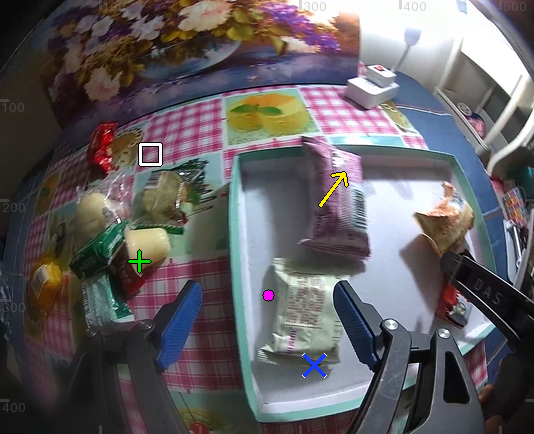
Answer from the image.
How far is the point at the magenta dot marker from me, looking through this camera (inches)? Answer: 6.5 in
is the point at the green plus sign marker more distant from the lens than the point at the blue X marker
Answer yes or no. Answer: yes
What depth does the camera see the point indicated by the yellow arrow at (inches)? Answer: 6.1 in
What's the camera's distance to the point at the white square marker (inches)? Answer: 9.2 in
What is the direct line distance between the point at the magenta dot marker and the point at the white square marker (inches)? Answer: 9.2 in
